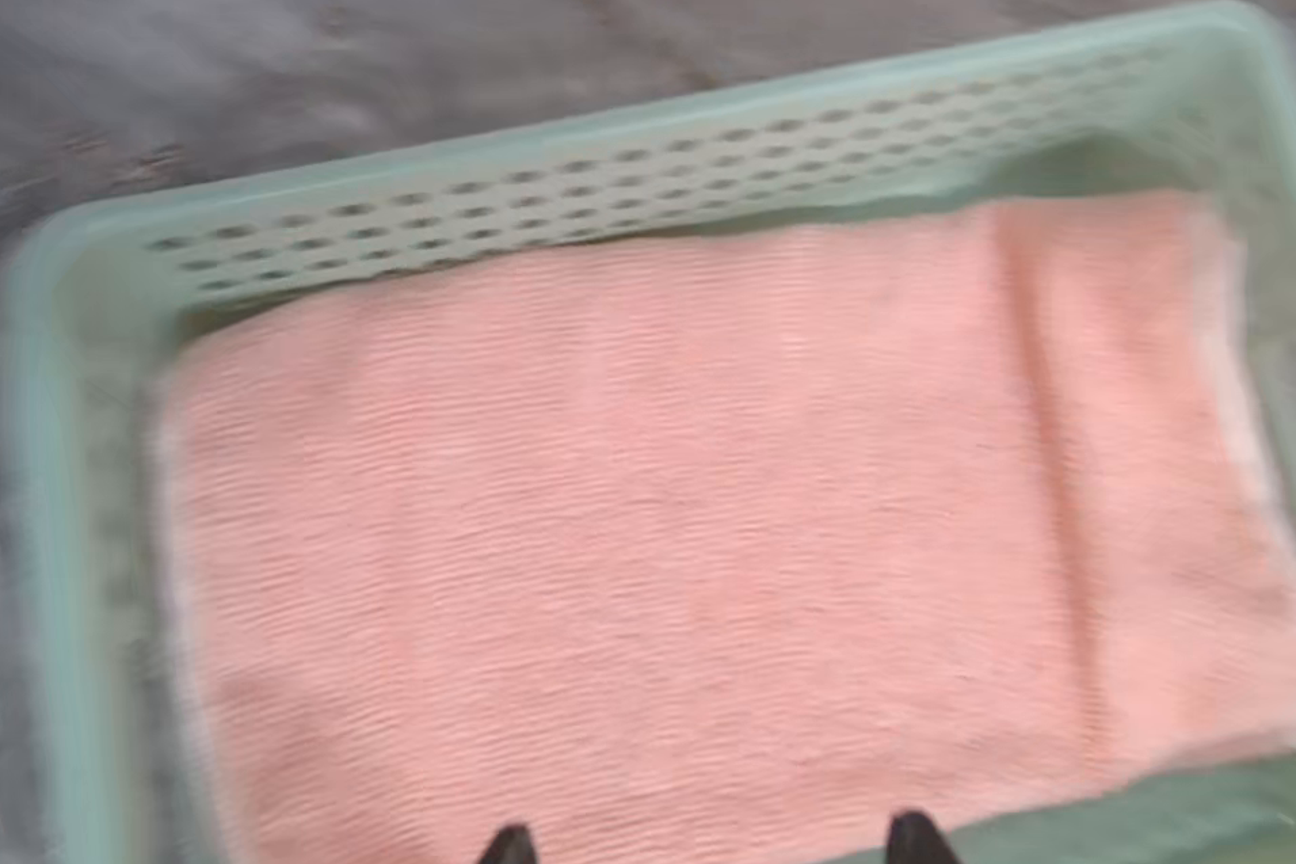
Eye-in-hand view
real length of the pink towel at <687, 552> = 304mm
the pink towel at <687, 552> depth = 278mm
